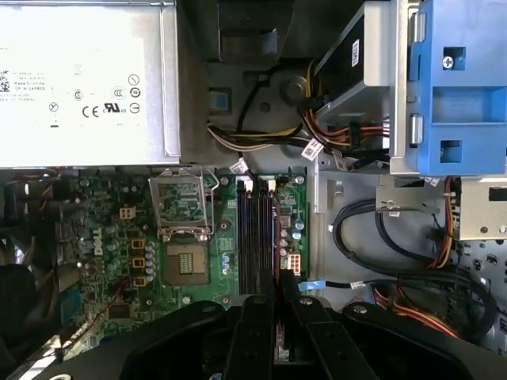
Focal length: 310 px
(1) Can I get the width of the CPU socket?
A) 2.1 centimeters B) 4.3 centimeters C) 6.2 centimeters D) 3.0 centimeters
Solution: B
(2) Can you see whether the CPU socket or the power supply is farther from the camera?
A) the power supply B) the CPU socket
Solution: B
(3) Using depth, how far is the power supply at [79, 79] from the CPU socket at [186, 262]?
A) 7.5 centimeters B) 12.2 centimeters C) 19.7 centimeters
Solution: C
